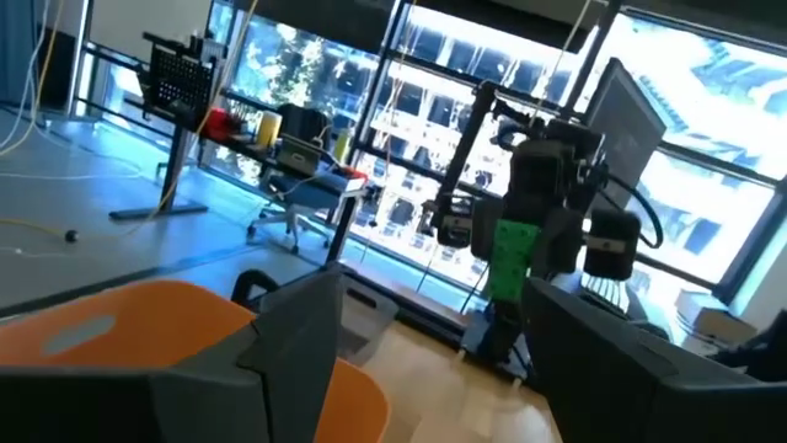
> Operator question: is the green block to the gripper's left in this view?
no
> fingertips to the green block, forward component along the gripper's pointing direction only? Answer in a sentence.
The along-axis distance from the fingertips to the green block works out to 10.6 in.
